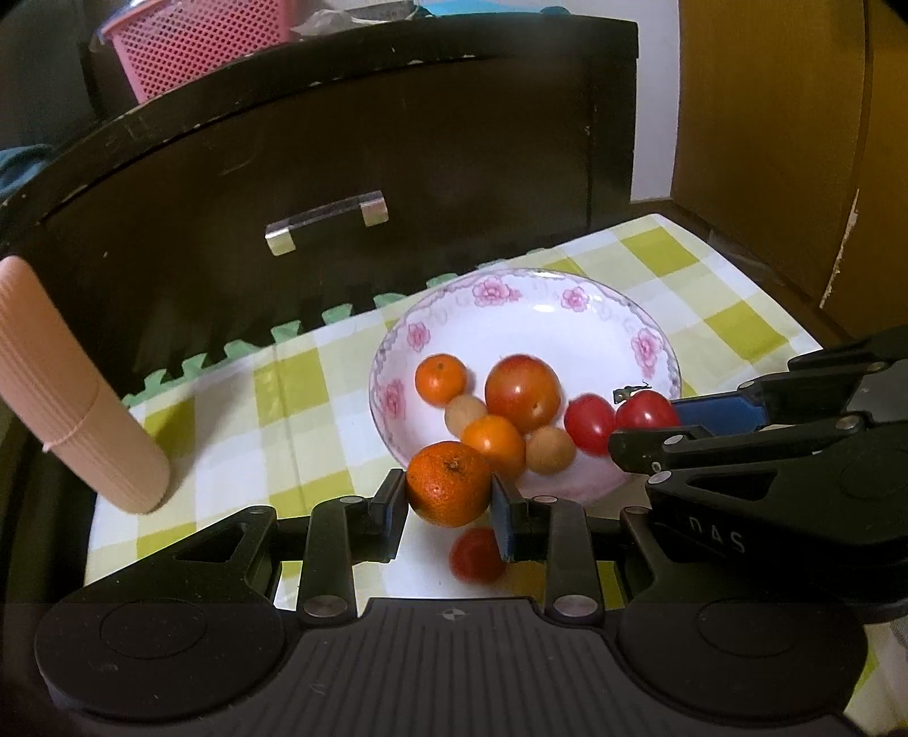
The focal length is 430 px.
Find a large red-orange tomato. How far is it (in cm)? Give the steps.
Pixel: (522, 393)
Edges: (491, 370), (557, 414)
Size in pixels = sqrt((557 - 491)**2 + (414 - 370)**2) = 79 px
Physical size ~ 4.4 cm
Depth = focal length * physical size / size in pixels = 430 * 4.4 / 79 = 23.9 cm
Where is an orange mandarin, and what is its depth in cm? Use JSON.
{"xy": [449, 483], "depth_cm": 13.9}
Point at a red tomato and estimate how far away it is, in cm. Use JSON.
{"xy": [647, 410], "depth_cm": 16.4}
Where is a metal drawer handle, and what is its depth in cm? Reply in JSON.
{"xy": [374, 209], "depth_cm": 28.5}
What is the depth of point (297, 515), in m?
0.232
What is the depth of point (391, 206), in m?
0.306
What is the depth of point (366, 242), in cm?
32.0
